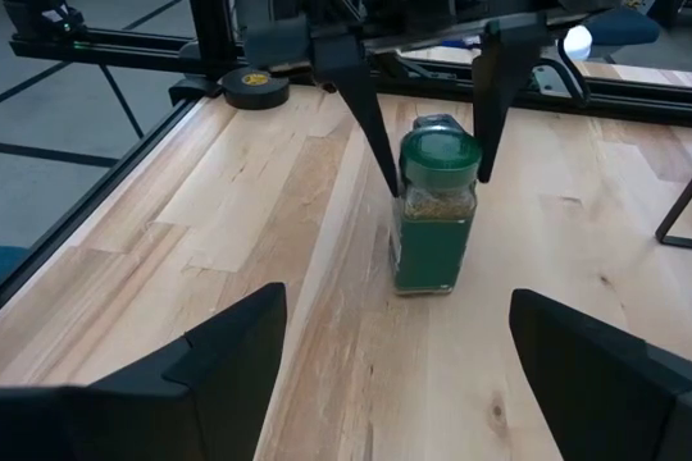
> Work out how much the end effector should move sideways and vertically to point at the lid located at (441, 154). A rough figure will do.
Go 3 centimetres to the right and 2 centimetres up.
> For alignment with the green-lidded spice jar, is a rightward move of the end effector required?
yes
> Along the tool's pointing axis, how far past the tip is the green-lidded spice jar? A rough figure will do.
Roughly 12 centimetres.
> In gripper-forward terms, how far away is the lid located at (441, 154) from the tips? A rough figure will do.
The lid located at (441, 154) is 12 centimetres ahead.
